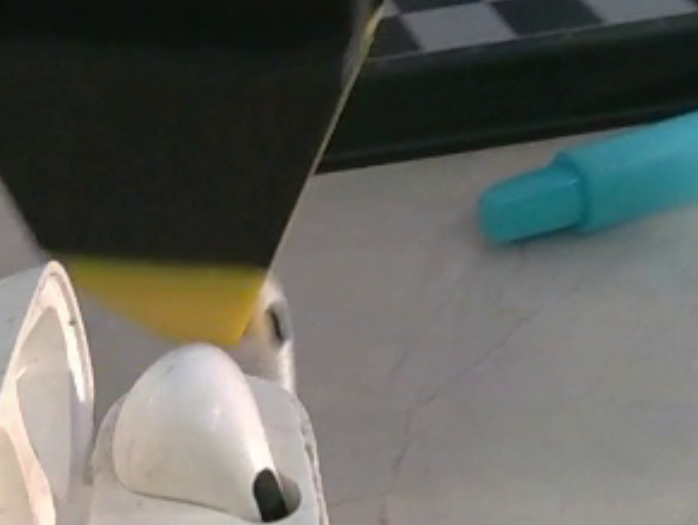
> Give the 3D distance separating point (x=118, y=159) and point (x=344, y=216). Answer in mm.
261
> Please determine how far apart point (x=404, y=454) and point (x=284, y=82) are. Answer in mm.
186
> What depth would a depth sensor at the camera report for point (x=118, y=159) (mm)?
129
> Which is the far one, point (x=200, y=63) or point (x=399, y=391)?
point (x=399, y=391)
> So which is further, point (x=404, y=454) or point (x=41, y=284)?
point (x=404, y=454)
